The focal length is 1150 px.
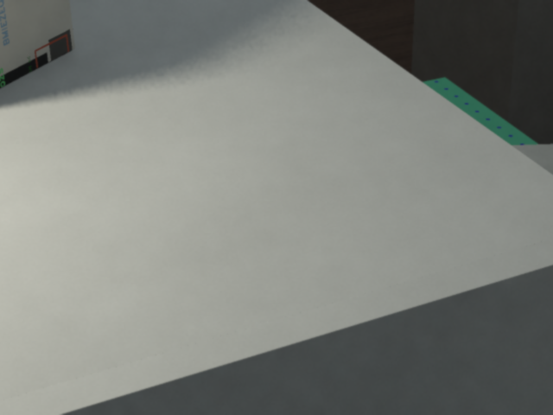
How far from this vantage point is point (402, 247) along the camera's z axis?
320 millimetres

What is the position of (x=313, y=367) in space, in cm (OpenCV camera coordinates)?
(0.9, 4.0, 28.9)

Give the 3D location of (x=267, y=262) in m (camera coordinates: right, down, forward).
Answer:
(-0.002, 0.015, 0.315)

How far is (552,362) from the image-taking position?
0.330m

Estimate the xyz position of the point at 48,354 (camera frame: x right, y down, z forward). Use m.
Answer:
(-0.056, 0.036, 0.282)

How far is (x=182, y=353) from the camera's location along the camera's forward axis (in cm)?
28.0

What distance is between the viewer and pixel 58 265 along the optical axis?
31.5 centimetres

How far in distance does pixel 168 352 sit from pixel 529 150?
2.268 feet

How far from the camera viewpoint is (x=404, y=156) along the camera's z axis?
366mm

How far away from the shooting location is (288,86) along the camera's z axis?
41.4 centimetres

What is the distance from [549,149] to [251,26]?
0.519 m

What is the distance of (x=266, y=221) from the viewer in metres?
0.333

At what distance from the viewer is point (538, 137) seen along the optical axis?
6.750ft

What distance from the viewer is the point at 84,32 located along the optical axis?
0.461 m

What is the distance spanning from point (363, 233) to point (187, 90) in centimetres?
11.3

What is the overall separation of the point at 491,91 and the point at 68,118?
67.43 inches

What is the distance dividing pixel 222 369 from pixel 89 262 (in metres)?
0.060
